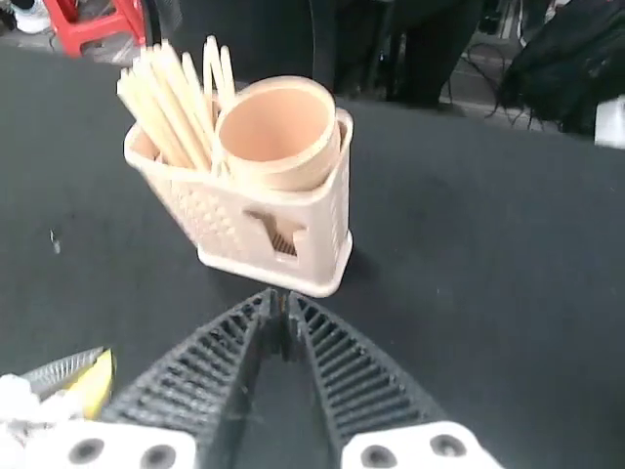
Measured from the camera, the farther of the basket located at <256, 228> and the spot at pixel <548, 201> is the spot at pixel <548, 201>.
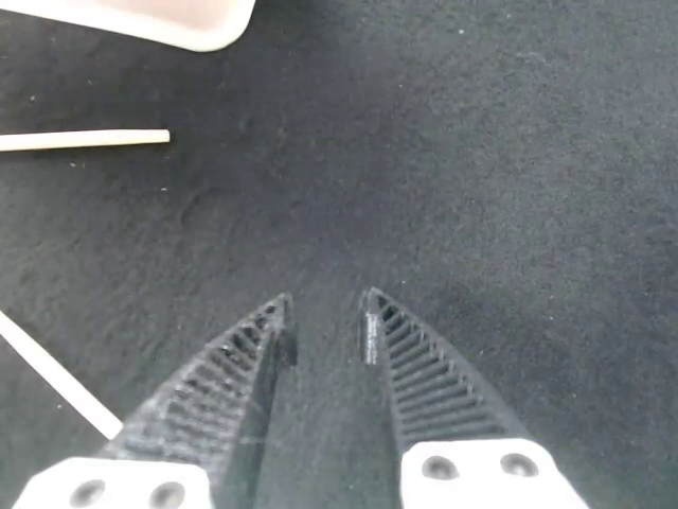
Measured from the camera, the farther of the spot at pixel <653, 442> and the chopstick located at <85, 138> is the chopstick located at <85, 138>.
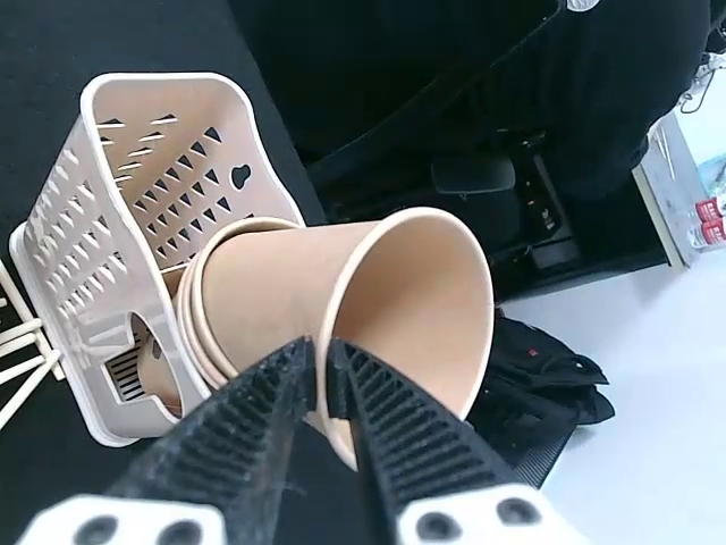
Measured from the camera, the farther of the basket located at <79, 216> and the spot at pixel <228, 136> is the spot at pixel <228, 136>.
